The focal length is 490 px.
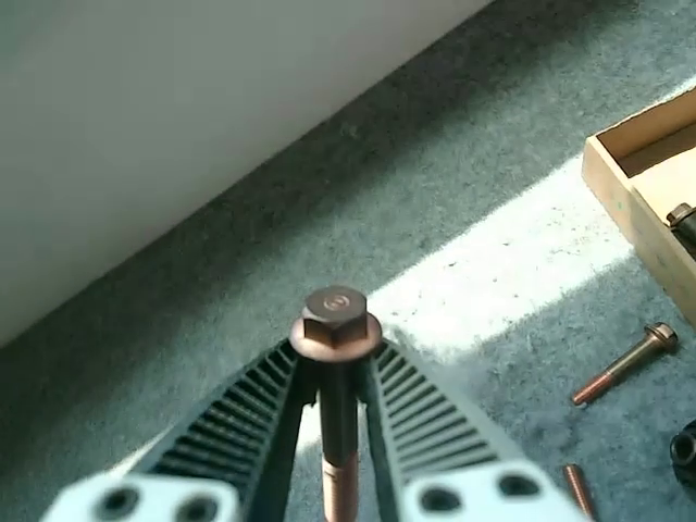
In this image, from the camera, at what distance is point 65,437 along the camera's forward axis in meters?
0.438

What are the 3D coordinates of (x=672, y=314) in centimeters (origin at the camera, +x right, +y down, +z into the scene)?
(21.0, 3.4, 31.8)

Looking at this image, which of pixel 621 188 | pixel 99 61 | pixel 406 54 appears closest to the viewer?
pixel 621 188

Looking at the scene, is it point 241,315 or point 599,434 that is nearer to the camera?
point 599,434

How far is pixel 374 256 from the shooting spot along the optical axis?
16.06 inches

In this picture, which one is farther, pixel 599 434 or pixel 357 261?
pixel 357 261

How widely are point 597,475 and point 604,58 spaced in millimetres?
326

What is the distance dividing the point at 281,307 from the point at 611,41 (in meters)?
0.359

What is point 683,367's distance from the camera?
30.4 centimetres

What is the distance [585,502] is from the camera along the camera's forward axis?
28.8 cm

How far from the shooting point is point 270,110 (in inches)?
17.76

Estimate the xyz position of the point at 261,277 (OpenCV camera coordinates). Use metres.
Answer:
(-0.077, 0.014, 0.437)

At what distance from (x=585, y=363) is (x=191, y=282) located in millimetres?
336

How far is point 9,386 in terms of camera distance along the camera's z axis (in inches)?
19.12

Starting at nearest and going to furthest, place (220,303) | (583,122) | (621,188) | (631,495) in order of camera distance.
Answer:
(631,495) → (621,188) → (583,122) → (220,303)

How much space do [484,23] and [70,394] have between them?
52.2 centimetres

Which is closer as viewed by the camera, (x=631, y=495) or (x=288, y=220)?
(x=631, y=495)

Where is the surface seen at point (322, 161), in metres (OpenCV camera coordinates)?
(-0.024, -0.096, 0.468)

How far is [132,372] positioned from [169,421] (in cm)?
6.5

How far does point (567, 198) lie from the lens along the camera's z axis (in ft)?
1.222

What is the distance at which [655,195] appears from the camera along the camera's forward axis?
350 mm

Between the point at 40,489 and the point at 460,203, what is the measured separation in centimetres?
43.5

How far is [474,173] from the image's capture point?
40.8 centimetres
